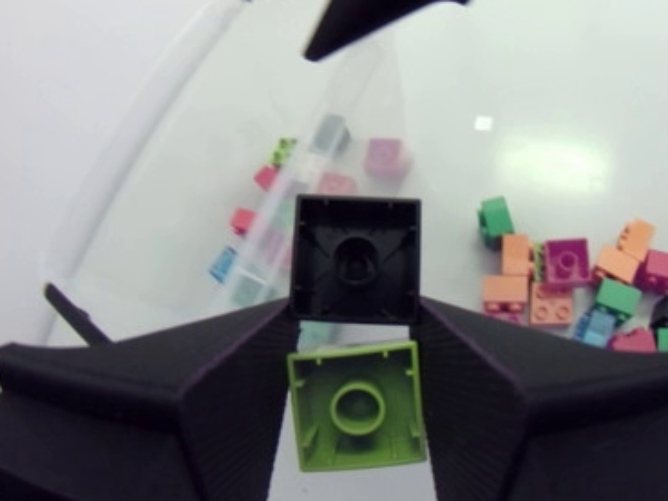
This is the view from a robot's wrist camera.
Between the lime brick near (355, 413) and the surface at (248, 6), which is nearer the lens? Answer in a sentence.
Between the surface at (248, 6) and the lime brick near (355, 413), the one closer to the camera is the lime brick near (355, 413).
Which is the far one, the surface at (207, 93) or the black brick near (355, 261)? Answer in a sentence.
From the camera's viewpoint, the farther of the surface at (207, 93) and the black brick near (355, 261) is the surface at (207, 93).
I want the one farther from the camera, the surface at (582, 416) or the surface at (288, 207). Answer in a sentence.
Between the surface at (582, 416) and the surface at (288, 207), the one lying at greater depth is the surface at (288, 207).
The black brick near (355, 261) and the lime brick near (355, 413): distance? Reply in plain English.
Straight-line distance, the black brick near (355, 261) to the lime brick near (355, 413): 4.1cm.
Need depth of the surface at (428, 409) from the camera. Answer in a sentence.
The z-distance from the camera to the surface at (428, 409) is 8.8cm.
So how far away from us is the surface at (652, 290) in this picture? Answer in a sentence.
In camera coordinates, the surface at (652, 290) has a depth of 24.0cm.
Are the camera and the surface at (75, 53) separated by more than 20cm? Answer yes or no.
Yes
